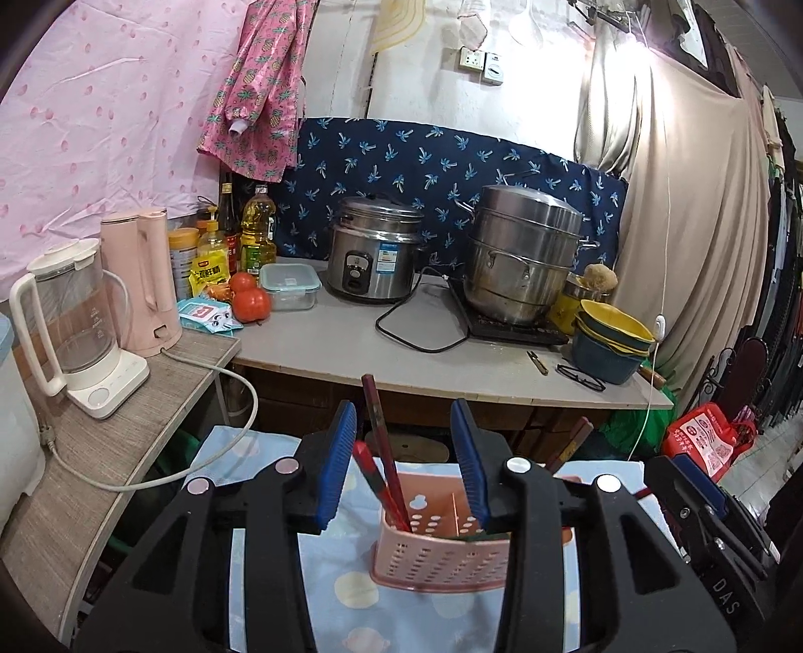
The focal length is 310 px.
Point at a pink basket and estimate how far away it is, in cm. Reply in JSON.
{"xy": [419, 561], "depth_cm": 20.6}
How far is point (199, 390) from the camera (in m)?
0.38
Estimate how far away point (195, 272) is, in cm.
61.3
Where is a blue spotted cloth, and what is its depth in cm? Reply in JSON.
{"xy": [425, 166], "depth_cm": 88.5}
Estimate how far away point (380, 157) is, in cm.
87.6
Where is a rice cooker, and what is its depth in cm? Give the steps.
Location: (377, 239)
Opposite edges: (367, 301), (383, 199)
Size in pixels = sqrt((383 - 367)^2 + (301 - 199)^2) = 103 px
Real size: about 26.2 cm
Depth = focal length * real size / size in pixels = 310 * 26.2 / 103 = 78.9 cm
